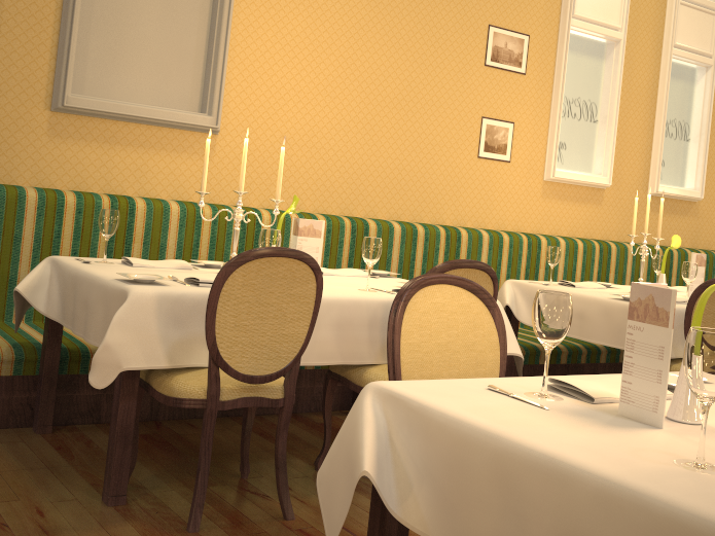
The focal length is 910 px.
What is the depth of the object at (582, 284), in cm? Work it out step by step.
Endpoints: (558, 284), (605, 285)
Physical span ≈ 28.5 cm
Apparent span = sqrt((605 - 558)^2 + (285 - 284)^2) = 47 px
Distance = focal length * physical span / apparent span = 910 * 28.5 / 47 = 551.8 cm
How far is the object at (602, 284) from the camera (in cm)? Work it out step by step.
Endpoints: (583, 284), (621, 286)
Physical span ≈ 24.3 cm
Apparent span = sqrt((621 - 583)^2 + (286 - 284)^2) = 38 px
Distance = focal length * physical span / apparent span = 910 * 24.3 / 38 = 581.9 cm
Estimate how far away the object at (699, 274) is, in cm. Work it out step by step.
Endpoints: (692, 251), (690, 296)
Physical span ≈ 27.6 cm
Apparent span = sqrt((692 - 690)^2 + (296 - 251)^2) = 45 px
Distance = focal length * physical span / apparent span = 910 * 27.6 / 45 = 558.1 cm
